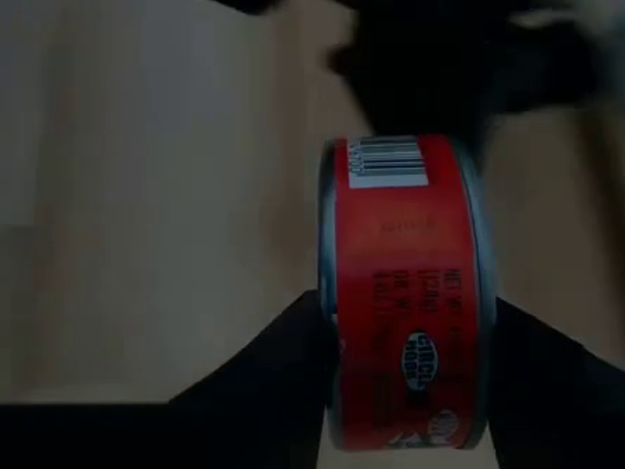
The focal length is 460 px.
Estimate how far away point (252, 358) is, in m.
0.070
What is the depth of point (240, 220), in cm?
25.1
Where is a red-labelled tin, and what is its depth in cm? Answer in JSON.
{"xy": [408, 293], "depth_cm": 8.1}
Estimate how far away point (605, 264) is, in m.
0.293
